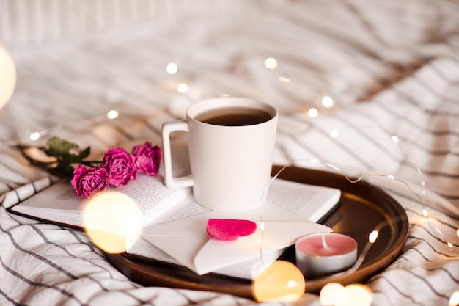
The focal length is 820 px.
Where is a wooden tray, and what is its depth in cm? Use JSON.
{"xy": [344, 221], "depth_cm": 61.2}
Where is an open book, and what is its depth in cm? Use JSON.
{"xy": [189, 221], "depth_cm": 58.5}
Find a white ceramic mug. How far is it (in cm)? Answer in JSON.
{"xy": [225, 152], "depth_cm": 57.9}
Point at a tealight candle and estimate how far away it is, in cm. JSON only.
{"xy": [325, 254], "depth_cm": 54.0}
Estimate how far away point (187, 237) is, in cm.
56.3
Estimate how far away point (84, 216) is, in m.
0.595
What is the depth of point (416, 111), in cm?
79.0
